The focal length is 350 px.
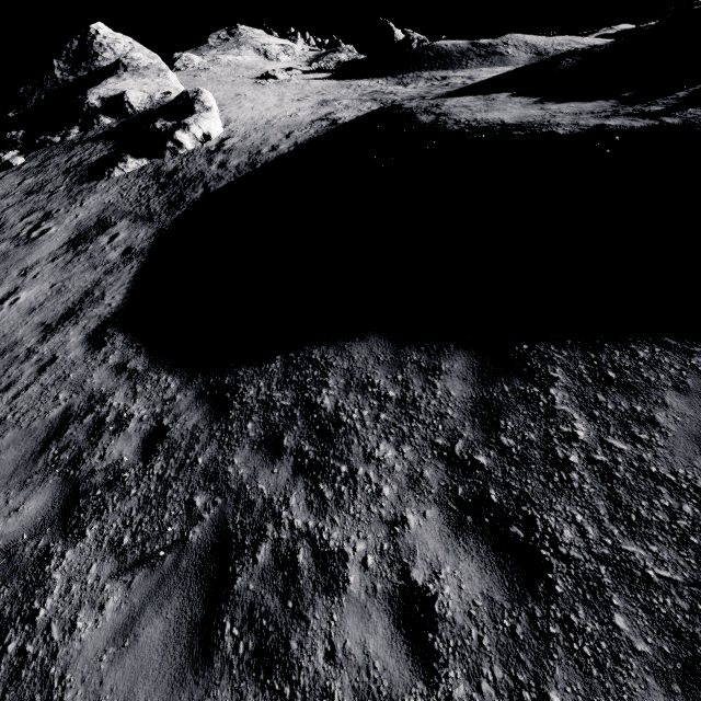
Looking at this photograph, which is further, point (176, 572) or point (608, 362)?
point (608, 362)

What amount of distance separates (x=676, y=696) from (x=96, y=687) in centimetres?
448

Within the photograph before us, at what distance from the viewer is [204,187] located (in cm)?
1503

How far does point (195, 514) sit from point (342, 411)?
6.72 ft

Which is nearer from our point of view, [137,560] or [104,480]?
[137,560]

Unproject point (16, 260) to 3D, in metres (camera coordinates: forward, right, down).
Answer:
(12.70, -12.09, -3.28)

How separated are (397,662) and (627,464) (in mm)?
2714

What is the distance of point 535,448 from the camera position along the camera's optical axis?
365 centimetres

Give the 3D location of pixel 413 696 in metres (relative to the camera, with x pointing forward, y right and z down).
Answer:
(2.62, 0.47, 2.58)

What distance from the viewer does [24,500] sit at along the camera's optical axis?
4695 millimetres

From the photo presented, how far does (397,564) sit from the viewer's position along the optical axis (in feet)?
10.5

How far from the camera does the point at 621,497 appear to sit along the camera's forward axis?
3.18 m

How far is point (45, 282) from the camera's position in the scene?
1080 centimetres

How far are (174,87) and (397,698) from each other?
40363mm

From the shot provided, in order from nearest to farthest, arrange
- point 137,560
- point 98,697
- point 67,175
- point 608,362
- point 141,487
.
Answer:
point 98,697 → point 137,560 → point 608,362 → point 141,487 → point 67,175

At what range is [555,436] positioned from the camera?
3688mm

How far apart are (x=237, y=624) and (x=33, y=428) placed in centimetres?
507

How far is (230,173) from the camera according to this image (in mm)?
15688

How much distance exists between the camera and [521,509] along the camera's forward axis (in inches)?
130

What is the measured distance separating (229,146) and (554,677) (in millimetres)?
22741

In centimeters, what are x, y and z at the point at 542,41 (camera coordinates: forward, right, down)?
(3303, 1812, -2916)

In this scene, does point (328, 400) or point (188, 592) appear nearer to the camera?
point (188, 592)

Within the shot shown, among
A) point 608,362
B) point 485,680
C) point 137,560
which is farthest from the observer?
point 608,362
